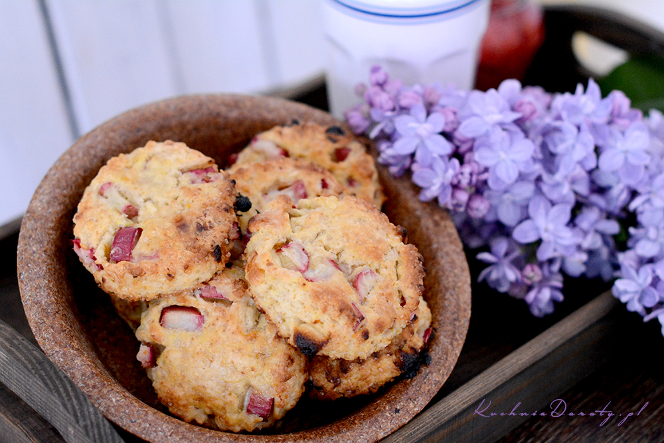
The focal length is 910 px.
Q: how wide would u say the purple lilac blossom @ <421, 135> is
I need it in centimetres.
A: 2.3
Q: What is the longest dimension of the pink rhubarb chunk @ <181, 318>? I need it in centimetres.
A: 1.5
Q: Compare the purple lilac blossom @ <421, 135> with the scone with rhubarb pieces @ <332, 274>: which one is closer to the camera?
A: scone with rhubarb pieces
